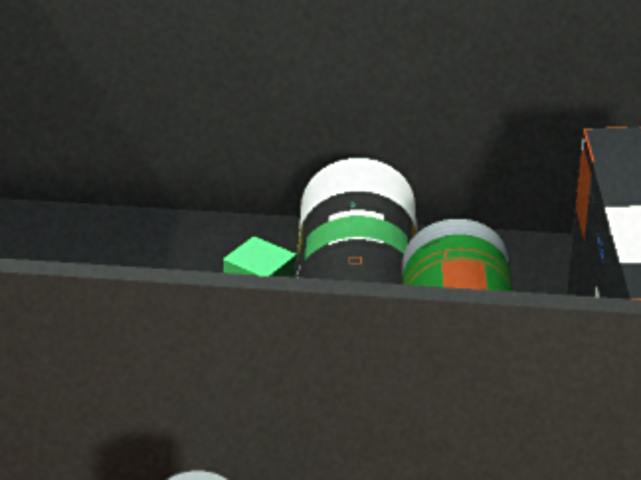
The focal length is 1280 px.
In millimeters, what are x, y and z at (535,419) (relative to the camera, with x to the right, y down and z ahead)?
(84, 71, 508)

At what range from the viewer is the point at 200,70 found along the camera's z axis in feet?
2.823

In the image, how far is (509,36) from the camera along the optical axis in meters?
0.843

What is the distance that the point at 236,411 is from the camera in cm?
51.1

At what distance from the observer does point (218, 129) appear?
2.903 ft

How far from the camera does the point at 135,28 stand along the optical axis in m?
0.845

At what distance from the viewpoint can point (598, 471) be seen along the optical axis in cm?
52.2

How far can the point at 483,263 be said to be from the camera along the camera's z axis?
691mm

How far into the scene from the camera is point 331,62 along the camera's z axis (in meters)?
0.855

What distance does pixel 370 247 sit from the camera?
29.85 inches
